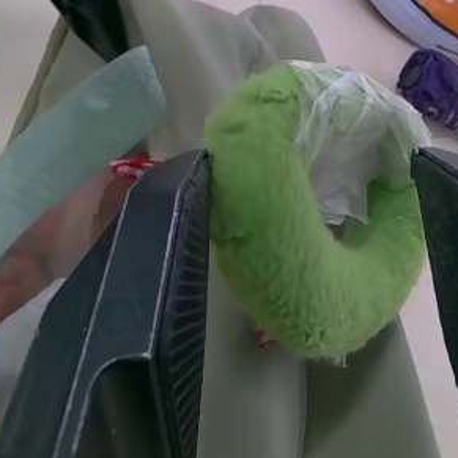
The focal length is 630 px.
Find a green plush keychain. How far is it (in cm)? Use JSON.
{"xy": [323, 287], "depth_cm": 10.2}
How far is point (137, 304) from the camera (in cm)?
6.2
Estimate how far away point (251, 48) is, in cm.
17.4
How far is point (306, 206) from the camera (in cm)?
10.0
